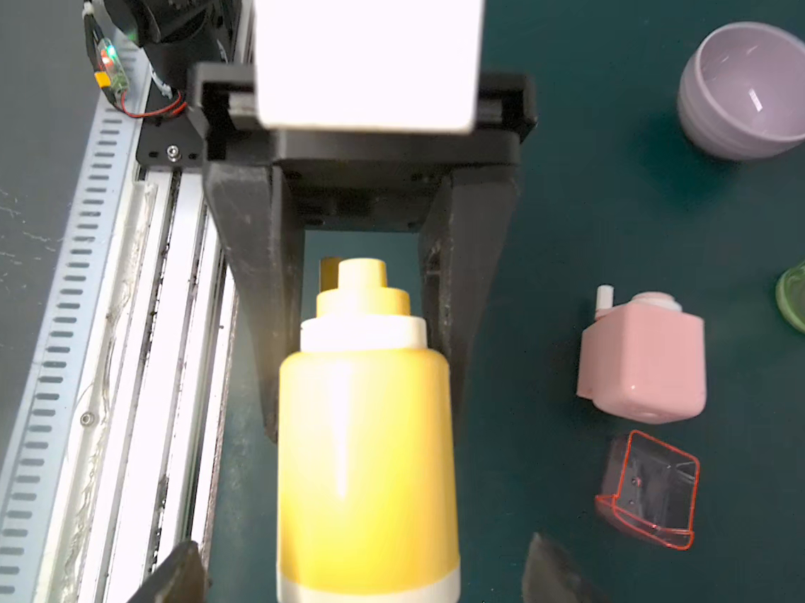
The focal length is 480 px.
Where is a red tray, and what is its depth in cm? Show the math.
Pixel: (648, 490)
Opposite edges: (639, 538), (666, 443)
Size in pixels = √((666 - 639)² + (538 - 443)²) = 99 px
Actual size ≈ 7.1 cm
Depth = focal length · actual size / size in pixels = 480 · 7.1 / 99 = 34.4 cm
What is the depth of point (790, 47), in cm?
42.1
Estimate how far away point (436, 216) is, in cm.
15.1
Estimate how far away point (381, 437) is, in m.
0.106
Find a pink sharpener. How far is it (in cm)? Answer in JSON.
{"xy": [642, 359], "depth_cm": 31.7}
